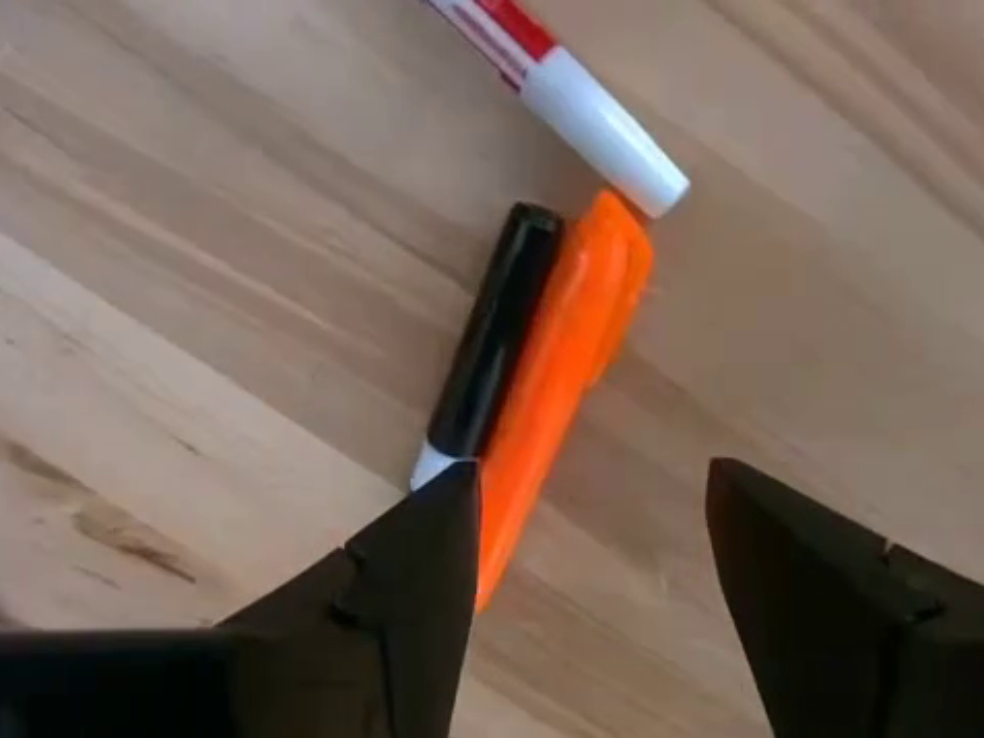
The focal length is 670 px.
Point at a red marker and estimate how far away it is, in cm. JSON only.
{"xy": [560, 91], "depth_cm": 11.0}
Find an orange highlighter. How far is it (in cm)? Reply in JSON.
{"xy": [605, 258], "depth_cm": 11.2}
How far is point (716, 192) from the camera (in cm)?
11.6
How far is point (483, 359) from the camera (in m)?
0.122
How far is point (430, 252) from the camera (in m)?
0.126
